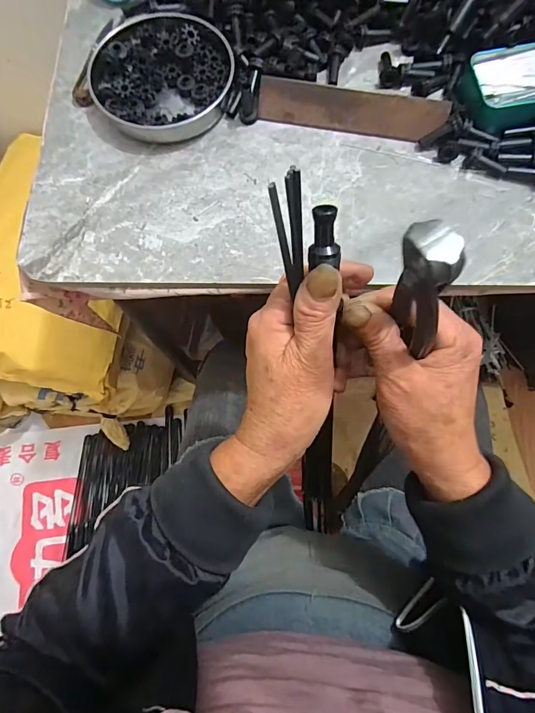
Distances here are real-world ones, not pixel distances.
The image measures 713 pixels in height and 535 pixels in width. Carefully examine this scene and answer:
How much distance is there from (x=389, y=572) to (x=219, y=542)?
207 mm

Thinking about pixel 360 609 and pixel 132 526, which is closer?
pixel 132 526

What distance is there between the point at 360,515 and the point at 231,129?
1.547 ft

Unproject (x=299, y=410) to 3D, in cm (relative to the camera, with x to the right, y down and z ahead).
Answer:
(1.9, 3.1, 22.8)

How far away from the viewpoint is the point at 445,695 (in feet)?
0.726

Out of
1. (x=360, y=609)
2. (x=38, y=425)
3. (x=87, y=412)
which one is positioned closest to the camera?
(x=360, y=609)

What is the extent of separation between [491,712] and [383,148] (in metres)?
0.430

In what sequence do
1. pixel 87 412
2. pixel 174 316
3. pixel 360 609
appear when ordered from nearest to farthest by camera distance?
pixel 360 609
pixel 174 316
pixel 87 412

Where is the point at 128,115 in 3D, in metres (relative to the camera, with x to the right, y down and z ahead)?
(-0.137, -0.237, 0.394)

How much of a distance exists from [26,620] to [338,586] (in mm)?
227

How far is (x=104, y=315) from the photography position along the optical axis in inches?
33.15

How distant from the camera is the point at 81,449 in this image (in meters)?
1.100

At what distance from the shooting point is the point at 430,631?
0.293 meters

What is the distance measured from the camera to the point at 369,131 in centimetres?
40.3

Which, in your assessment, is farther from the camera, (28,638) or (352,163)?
(352,163)

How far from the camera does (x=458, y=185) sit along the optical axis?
0.387 m

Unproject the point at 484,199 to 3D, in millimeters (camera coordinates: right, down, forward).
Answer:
(206, -149, 380)

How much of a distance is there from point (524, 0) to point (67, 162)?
47.8 centimetres

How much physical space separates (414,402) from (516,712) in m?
0.149

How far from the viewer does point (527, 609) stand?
0.768 feet

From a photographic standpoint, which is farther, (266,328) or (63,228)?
(63,228)

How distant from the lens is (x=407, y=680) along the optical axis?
0.751ft

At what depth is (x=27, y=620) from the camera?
0.245m
